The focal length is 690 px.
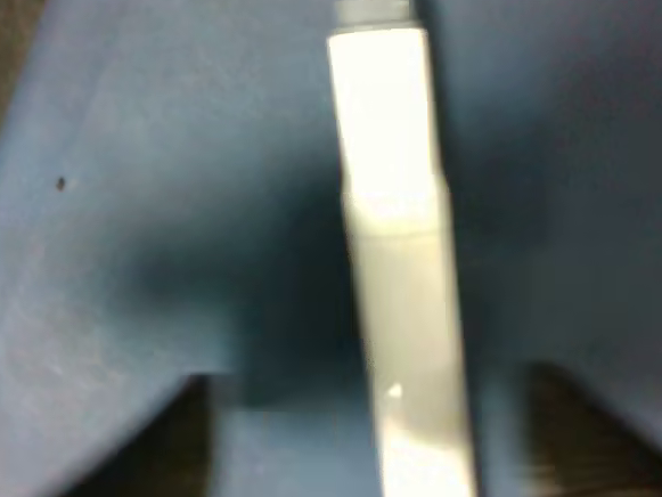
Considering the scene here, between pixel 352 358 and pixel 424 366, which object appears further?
pixel 352 358

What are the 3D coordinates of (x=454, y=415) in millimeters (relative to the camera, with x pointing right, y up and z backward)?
(18, -24, -101)

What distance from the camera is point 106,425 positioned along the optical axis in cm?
14.3

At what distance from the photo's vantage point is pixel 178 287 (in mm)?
134

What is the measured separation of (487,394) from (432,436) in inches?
1.83

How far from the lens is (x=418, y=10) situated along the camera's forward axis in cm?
11.8

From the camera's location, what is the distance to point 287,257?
0.431 feet

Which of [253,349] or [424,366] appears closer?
[424,366]

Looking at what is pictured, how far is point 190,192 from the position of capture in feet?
0.42

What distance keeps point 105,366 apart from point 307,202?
0.172ft

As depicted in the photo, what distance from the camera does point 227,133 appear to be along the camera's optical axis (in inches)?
4.89

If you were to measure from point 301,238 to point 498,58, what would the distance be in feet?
0.16

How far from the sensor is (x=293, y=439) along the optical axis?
0.10 meters

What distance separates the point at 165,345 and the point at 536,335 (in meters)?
0.07

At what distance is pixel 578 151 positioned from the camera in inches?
4.83

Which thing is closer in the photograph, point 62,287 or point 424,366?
point 424,366

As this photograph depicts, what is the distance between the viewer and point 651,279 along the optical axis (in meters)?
0.13

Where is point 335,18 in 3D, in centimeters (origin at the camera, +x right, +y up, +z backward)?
(0.1, 3.9, -11.8)

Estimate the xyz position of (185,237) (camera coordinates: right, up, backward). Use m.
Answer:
(-0.027, 0.002, -0.131)

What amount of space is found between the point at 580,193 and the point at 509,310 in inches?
1.01

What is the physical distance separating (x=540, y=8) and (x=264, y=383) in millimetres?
86
